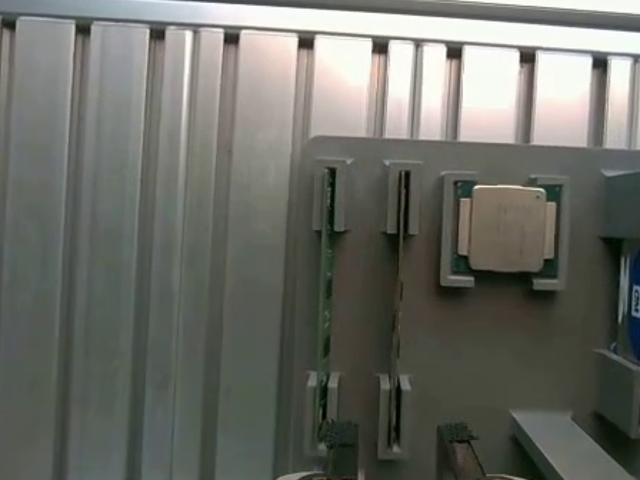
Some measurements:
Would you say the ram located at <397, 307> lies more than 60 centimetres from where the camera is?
No
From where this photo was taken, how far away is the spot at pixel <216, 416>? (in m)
0.310 metres from the camera.
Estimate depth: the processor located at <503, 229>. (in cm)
The processor located at <503, 229> sits about 27.5 centimetres away.
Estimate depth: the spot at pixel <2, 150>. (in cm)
The camera is 31.5 centimetres from the spot at pixel <2, 150>.
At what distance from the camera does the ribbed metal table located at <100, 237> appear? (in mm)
The depth is 311 millimetres.
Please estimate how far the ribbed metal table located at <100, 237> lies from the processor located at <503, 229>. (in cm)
21.2 centimetres
